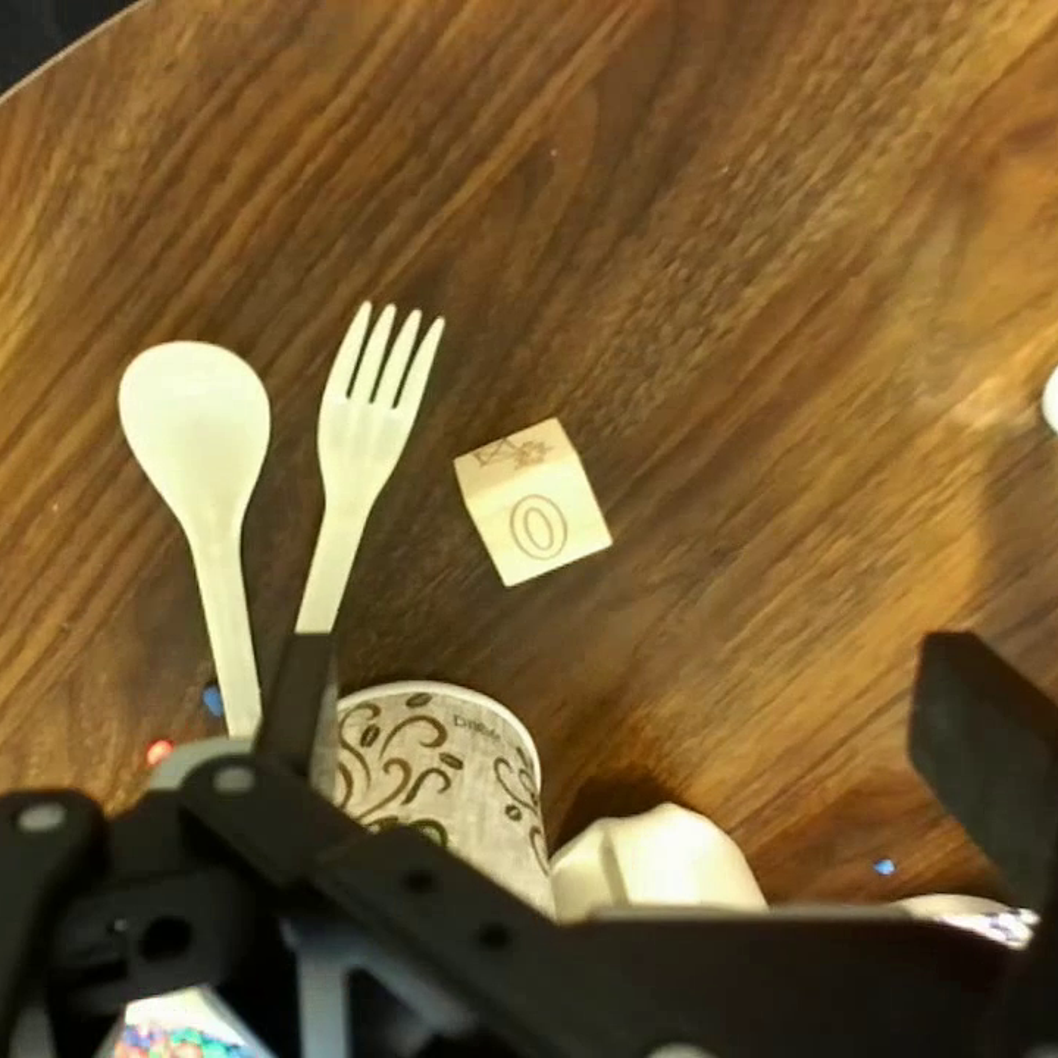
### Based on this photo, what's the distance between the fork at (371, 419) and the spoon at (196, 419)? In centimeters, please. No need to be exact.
I'd say 4 cm.

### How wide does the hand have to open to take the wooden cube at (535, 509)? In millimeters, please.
Maybe 31 mm.

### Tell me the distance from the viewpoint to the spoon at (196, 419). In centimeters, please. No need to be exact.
Looks like 27 cm.

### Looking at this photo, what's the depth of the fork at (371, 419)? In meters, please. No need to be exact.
I'd say 0.28 m.

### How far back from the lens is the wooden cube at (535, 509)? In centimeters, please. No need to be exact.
Roughly 27 cm from the viewpoint.

